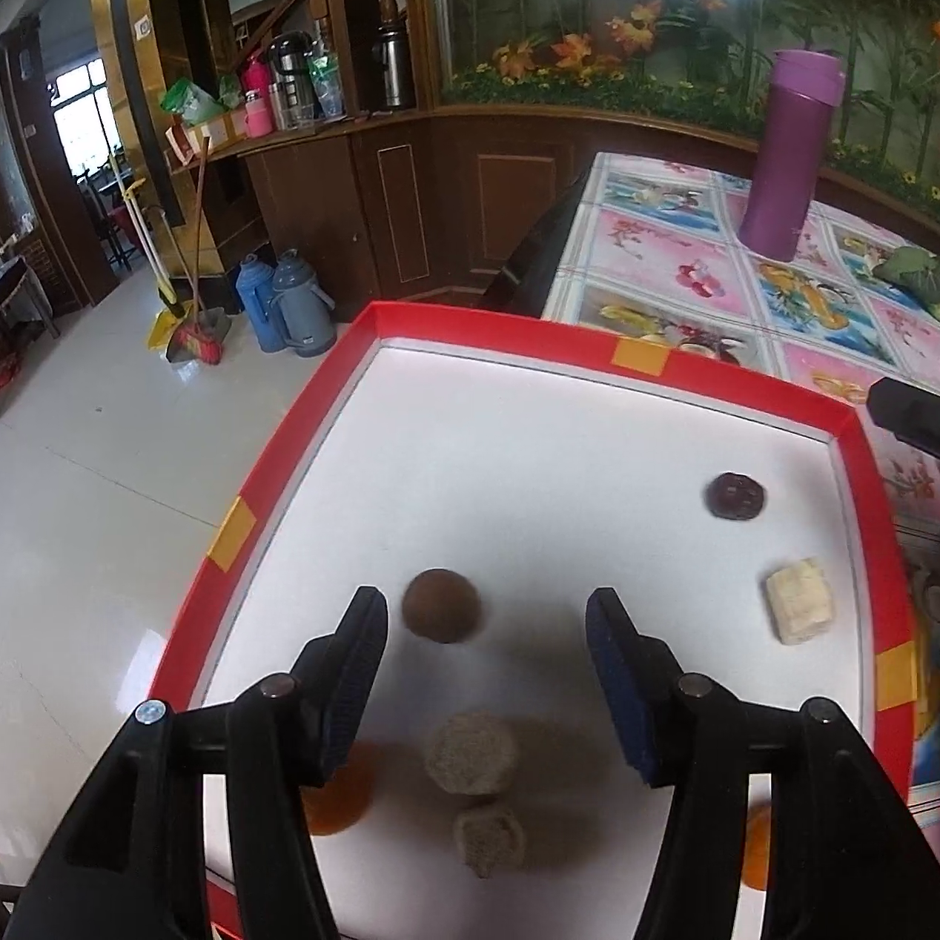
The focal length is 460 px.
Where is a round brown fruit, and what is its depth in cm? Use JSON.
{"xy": [439, 606], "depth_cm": 13.1}
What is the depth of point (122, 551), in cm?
106.1
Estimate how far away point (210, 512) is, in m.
1.136
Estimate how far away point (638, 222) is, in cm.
36.0
